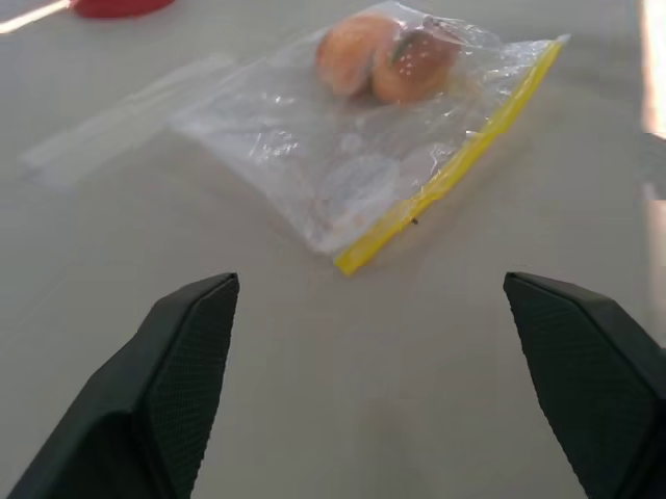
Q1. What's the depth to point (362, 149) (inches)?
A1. ~9.7 inches

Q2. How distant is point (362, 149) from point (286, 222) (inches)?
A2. ~2.9 inches

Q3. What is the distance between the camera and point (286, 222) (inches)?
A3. ~8.3 inches

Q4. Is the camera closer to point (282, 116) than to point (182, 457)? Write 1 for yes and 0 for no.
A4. 0

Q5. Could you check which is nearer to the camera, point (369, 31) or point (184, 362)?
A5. point (184, 362)

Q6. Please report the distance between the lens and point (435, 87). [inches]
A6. ~10.8 inches

